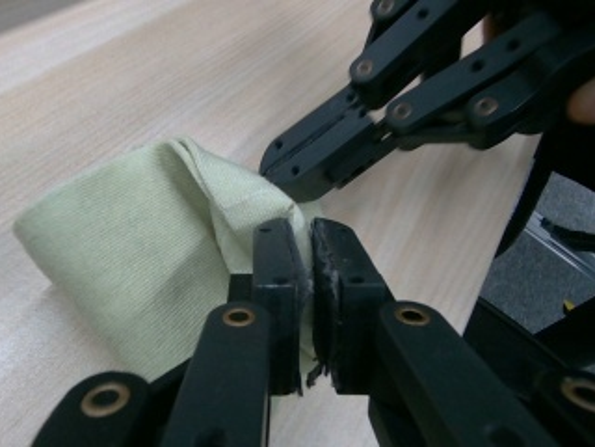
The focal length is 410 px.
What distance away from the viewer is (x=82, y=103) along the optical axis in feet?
0.497

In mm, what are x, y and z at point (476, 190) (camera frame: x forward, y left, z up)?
(210, -90, 16)

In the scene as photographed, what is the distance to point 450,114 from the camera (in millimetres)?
123

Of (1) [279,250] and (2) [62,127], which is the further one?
(2) [62,127]

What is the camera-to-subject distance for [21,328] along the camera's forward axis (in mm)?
110

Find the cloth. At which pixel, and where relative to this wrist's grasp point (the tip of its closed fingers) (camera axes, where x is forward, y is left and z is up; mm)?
[144,233], offset (-25, 36, 5)

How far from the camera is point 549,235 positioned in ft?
3.685

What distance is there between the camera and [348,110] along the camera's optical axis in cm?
13.0

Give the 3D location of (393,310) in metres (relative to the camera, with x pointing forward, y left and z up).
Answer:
(0.065, -0.015, -0.014)

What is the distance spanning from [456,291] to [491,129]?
0.080 metres

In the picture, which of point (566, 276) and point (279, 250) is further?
point (566, 276)

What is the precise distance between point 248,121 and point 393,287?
0.093 m

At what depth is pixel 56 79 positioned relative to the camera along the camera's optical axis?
15.2 centimetres

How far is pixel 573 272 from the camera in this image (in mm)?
1109

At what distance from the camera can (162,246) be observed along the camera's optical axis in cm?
9.1

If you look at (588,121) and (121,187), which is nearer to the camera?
(121,187)

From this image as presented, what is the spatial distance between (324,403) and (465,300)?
3.08 inches

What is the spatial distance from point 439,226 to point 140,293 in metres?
0.143
